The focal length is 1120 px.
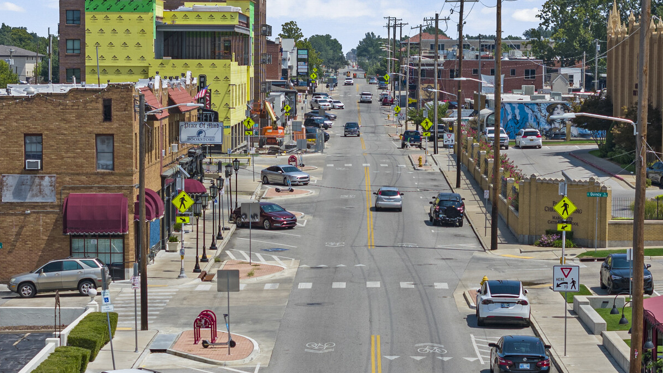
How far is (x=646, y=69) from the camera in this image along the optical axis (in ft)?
81.0

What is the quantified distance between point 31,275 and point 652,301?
2635 centimetres

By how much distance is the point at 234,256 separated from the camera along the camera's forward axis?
185 ft

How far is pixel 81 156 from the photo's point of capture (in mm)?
50148

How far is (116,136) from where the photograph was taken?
164 feet

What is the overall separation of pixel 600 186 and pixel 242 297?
19.9m

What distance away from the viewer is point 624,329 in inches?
1552

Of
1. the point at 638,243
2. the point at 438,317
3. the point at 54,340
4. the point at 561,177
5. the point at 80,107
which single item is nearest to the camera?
the point at 638,243

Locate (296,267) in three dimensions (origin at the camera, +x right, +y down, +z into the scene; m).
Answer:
(-1.68, 3.88, 53.51)

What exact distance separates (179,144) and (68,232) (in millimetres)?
18069

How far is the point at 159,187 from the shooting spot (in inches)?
2306

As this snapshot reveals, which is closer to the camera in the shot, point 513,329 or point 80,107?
point 513,329

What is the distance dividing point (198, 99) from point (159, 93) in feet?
64.0

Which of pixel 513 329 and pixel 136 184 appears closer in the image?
pixel 513 329

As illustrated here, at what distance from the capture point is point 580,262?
53.1 m

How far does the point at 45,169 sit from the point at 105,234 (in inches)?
153

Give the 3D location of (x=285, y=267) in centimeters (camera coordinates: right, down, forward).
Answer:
(-219, 387, 5371)

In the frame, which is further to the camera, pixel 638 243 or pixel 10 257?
pixel 10 257

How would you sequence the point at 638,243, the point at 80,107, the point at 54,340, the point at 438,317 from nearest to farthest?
the point at 638,243
the point at 54,340
the point at 438,317
the point at 80,107

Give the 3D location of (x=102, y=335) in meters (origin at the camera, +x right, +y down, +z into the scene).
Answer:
(-7.66, 4.98, 37.50)

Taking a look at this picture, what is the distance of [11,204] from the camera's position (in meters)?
50.1

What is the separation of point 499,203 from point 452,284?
21.7 m

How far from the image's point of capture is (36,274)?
155ft
